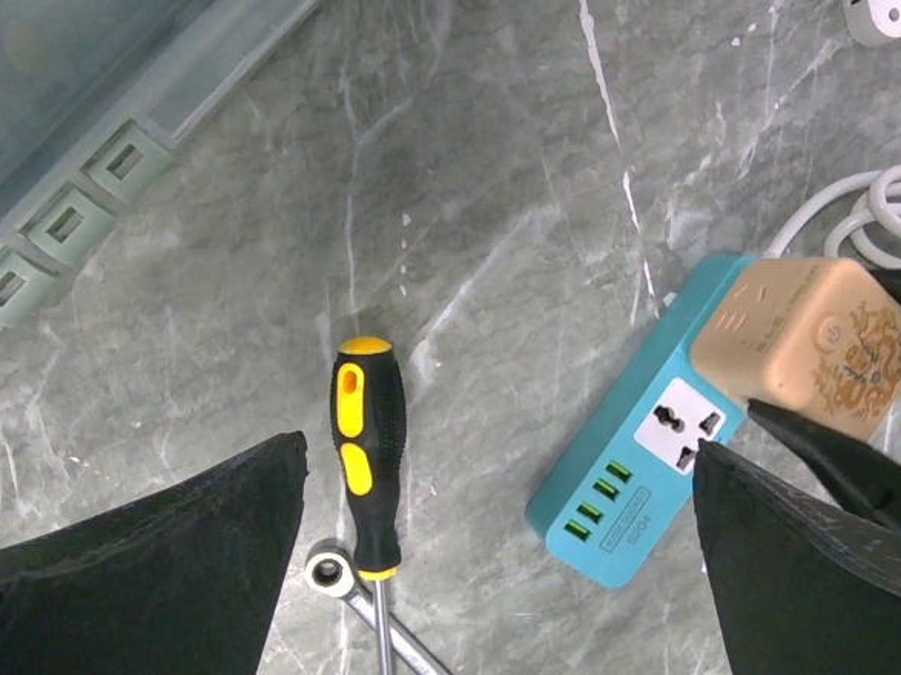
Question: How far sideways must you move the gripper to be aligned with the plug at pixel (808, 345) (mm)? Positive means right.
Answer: 105

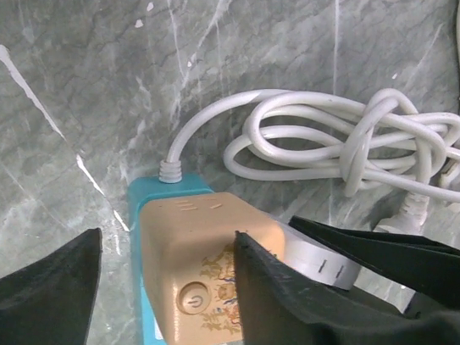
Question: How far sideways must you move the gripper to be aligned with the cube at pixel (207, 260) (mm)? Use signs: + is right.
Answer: 17

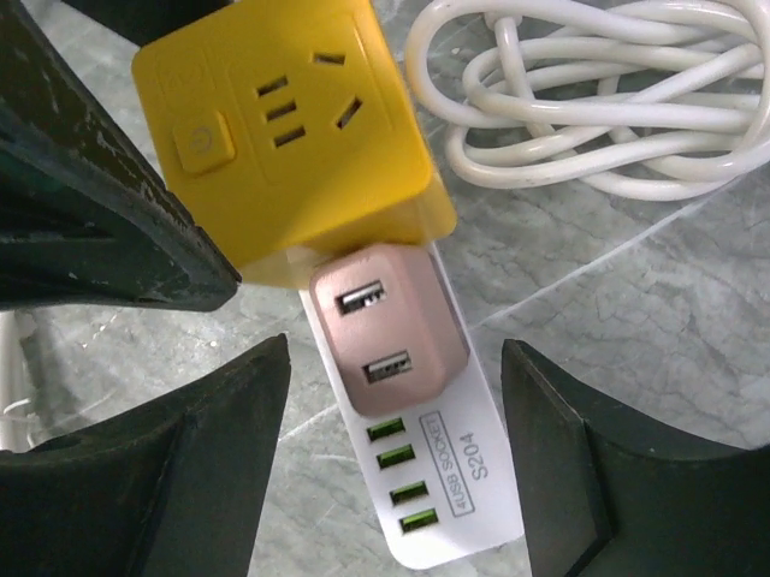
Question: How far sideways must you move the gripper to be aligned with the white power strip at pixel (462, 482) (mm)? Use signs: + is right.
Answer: 21

